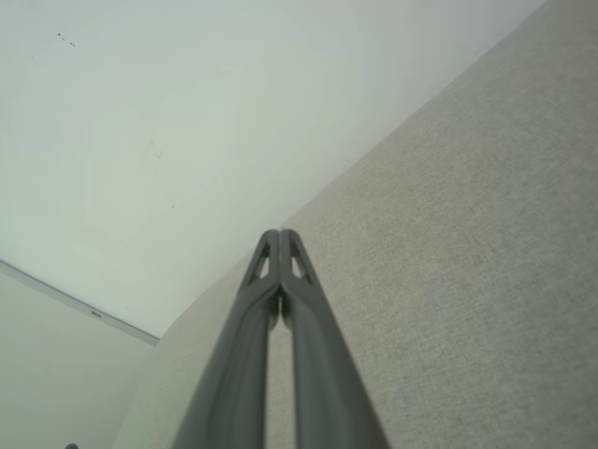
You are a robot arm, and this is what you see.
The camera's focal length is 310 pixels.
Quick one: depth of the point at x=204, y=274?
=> 88.3 cm
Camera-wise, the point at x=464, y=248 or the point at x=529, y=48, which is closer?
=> The point at x=464, y=248
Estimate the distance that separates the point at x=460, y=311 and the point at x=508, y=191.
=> 9.5 cm
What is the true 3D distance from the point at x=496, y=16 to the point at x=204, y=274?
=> 86.2 cm
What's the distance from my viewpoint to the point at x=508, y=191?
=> 22.6 cm
